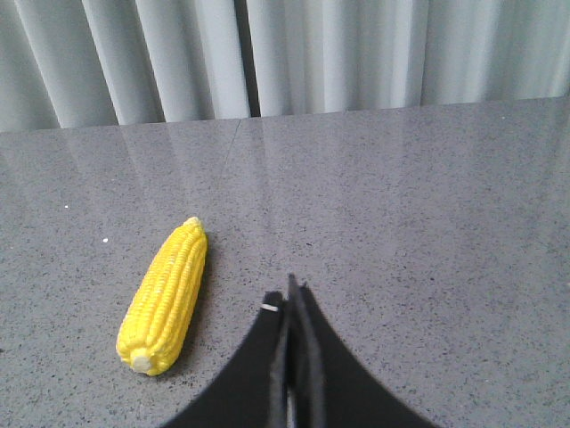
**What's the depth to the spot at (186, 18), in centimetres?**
Roughly 72.2 centimetres from the viewpoint.

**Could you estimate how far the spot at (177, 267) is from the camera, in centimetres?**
It's 38.0 centimetres away.

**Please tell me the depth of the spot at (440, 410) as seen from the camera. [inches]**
Its depth is about 11.9 inches.

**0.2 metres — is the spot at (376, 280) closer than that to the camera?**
no

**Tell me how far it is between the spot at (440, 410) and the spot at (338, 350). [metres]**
~0.266 metres

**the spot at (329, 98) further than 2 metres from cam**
no

